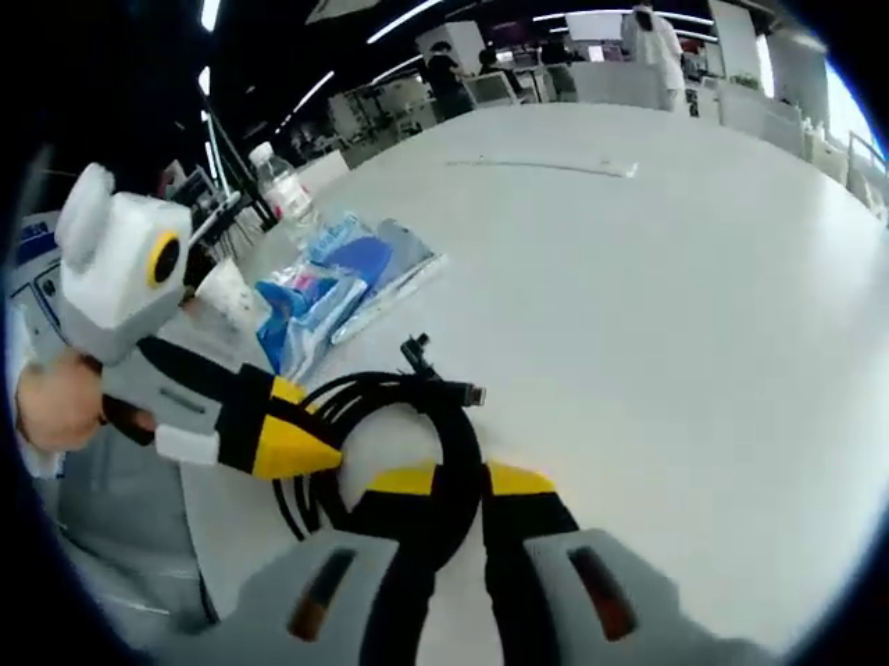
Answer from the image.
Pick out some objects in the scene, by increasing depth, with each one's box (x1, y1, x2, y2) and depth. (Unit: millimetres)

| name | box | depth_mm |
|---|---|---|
| blue plastic packet | [256, 264, 367, 380] | 192 |
| white paper cup | [196, 258, 271, 333] | 257 |
| clear plastic bottle | [249, 142, 321, 250] | 287 |

